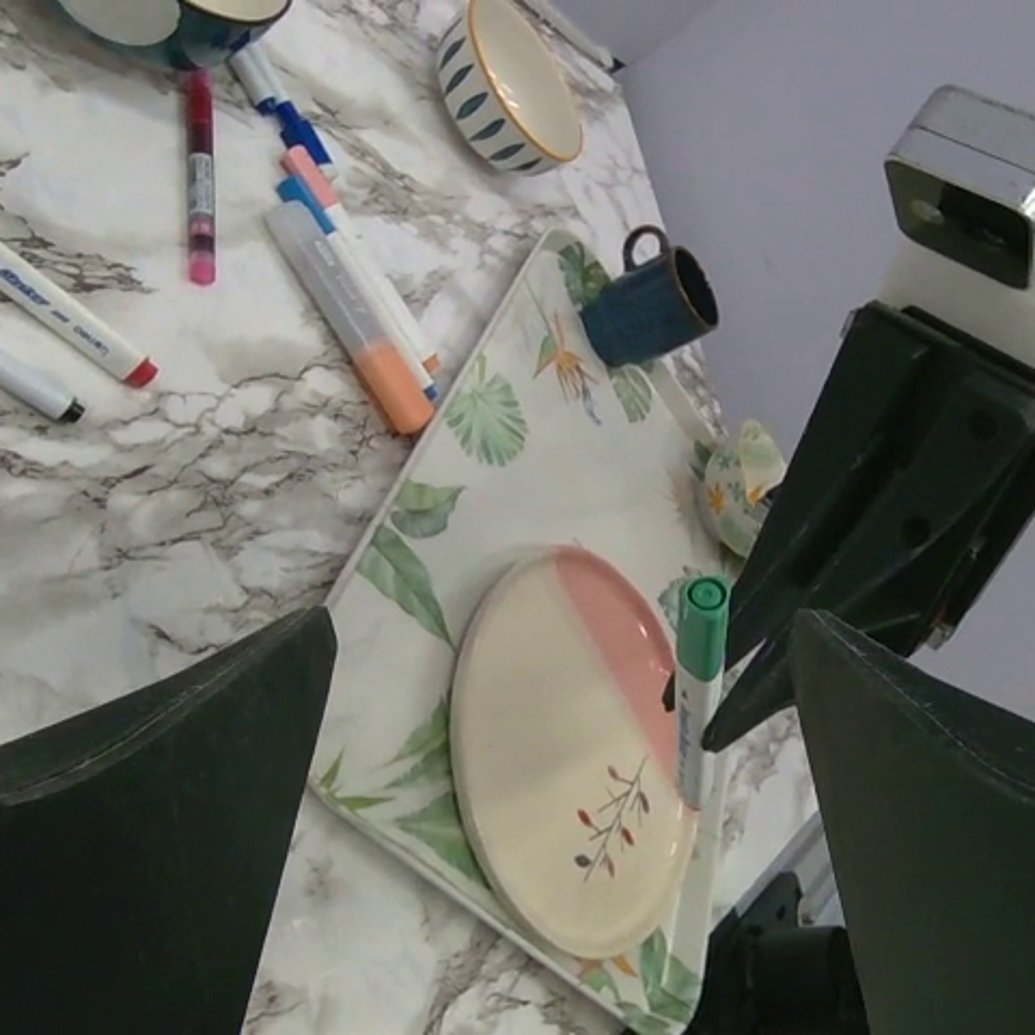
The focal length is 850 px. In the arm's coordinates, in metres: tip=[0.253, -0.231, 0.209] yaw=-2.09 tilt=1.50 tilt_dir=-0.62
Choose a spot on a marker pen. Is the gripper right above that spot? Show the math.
Marker pen: at (46, 307)
Going straight down, the gripper lands at: (46, 801)
Gap right in the image ≈ -0.056 m
Gap up in the image ≈ 0.150 m
Image right, in the arm's axes = (cos(yaw), sin(yaw)) = (cos(-2.09), sin(-2.09)) = (-0.496, -0.868)
Image up, in the arm's axes = (-sin(yaw), cos(yaw)) = (0.868, -0.496)
Move = gap right × image right + gap up × image up = -0.056 × (-0.496, -0.868) + 0.150 × (0.868, -0.496) = (0.158, -0.026) m
New position = tip + move = (0.253, -0.231) + (0.158, -0.026) = (0.411, -0.257) m
Length of the move = √(0.158² + (-0.026)²) = 0.160 m
Lined up (within 0.02 m)? 0.160 ≥ 0.02, so no
